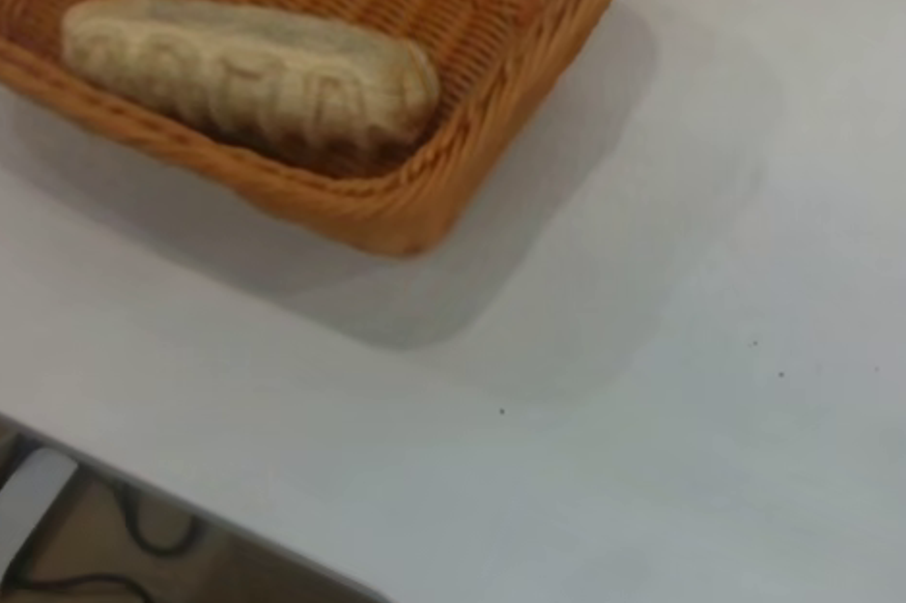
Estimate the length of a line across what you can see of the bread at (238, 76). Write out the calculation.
Actual span ≈ 13.6 cm
Opposite edges: (65, 47), (432, 110)
Span in the image = sqrt((432 - 65)^2 + (110 - 47)^2) = 372 px
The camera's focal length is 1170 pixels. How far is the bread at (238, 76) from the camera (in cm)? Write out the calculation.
Depth = focal length * actual span / span in the image = 1170 * 13.6 / 372 = 42.8 cm
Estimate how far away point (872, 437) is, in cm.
43.7
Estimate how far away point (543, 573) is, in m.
0.419
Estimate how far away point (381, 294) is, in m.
0.466
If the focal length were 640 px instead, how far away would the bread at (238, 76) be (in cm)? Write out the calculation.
Depth = focal length * actual span / span in the image = 640 * 13.6 / 372 = 23.4 cm
